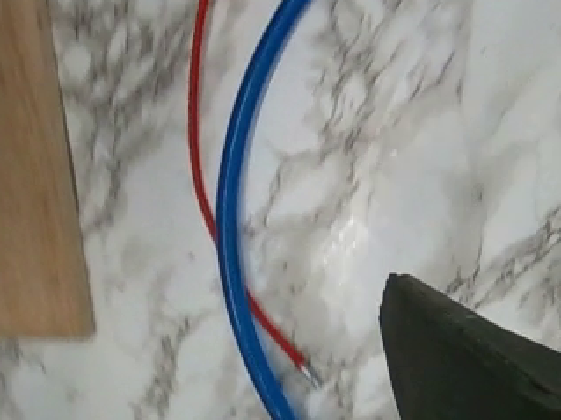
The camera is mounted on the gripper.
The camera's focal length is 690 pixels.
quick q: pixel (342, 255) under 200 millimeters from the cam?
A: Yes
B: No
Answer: B
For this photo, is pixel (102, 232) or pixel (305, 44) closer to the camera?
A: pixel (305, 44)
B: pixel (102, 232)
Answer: A
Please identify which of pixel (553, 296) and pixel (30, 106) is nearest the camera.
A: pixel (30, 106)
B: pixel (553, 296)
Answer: B
